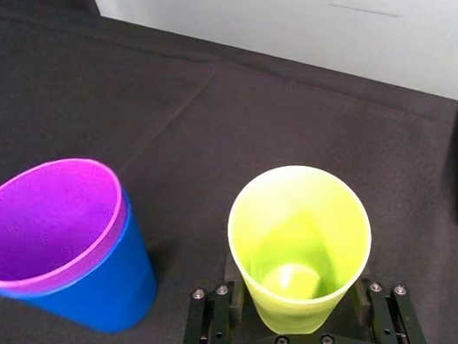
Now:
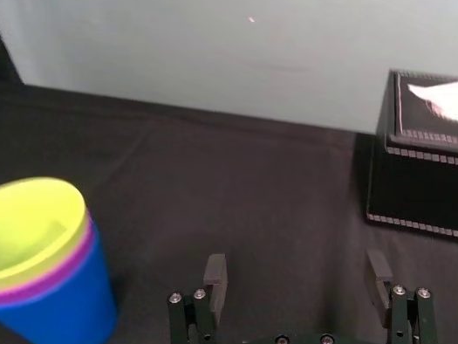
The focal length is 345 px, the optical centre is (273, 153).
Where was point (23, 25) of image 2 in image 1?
out of view
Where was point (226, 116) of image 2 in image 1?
[300, 68]
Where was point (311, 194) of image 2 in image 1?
[392, 177]
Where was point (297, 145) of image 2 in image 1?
[381, 112]
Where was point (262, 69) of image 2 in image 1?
[346, 12]
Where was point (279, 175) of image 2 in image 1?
[356, 147]
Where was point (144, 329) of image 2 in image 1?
[182, 313]
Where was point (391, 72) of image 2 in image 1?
out of view
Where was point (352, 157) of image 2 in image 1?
[451, 135]
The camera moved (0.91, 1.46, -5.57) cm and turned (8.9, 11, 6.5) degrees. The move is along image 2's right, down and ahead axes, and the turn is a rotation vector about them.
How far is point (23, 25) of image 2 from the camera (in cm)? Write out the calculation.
Match in image 1: out of view, so can't triangulate
Depth ≈ 78.0 cm
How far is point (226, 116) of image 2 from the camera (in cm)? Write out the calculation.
Match in image 1: (300, 68)
Lens distortion: small
Corrected for the turn = (300, 68) rotated by (-8.9, -11, -6.5) degrees = (227, 124)
Disparity in y = 124 − 116 = 8 px, too small to triangulate
Depth ≈ 44.5 cm
